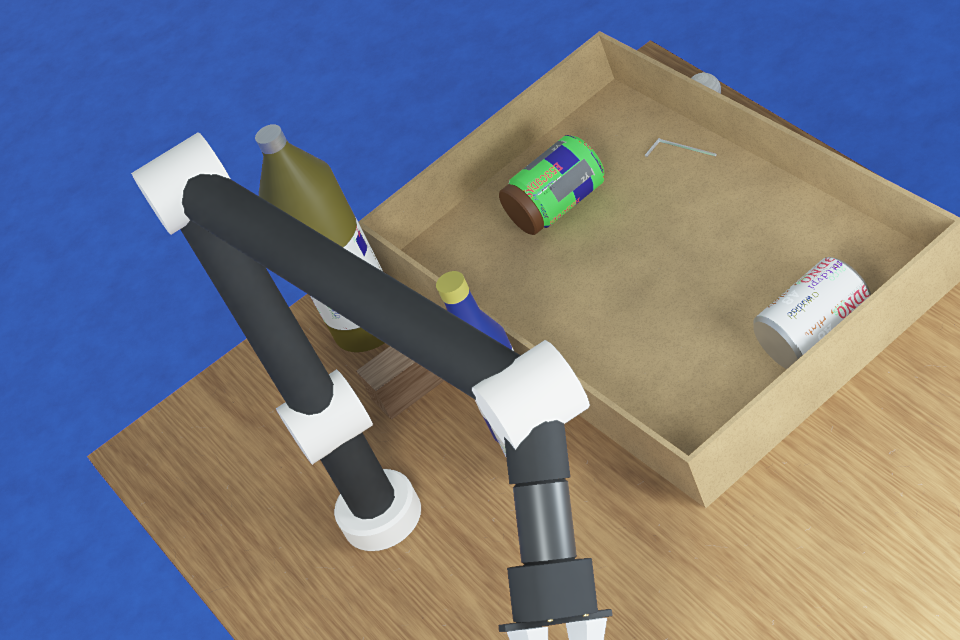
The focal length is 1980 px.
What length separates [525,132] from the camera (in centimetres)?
246.2

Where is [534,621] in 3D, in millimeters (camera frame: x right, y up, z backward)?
(45, -247, -1625)

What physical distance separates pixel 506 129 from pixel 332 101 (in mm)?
1841

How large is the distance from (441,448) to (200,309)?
5.927 ft

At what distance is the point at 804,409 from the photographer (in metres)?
2.037

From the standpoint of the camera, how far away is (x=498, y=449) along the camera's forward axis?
84.73 inches

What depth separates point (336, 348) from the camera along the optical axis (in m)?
2.343

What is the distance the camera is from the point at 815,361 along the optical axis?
201.2 cm

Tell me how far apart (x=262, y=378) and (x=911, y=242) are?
76.8 cm

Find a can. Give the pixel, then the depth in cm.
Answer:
(809, 310), 204.8 cm

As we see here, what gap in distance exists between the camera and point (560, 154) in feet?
7.662

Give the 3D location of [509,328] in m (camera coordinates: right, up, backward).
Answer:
(0.032, -0.009, -2.165)

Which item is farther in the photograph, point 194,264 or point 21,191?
point 21,191

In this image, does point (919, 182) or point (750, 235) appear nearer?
point (750, 235)

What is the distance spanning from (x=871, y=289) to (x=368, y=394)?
1.901 feet

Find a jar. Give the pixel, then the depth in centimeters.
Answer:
(552,184), 232.0 centimeters

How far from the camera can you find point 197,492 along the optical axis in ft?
7.392

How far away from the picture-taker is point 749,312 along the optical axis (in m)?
2.168

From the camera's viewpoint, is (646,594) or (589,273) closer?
(646,594)
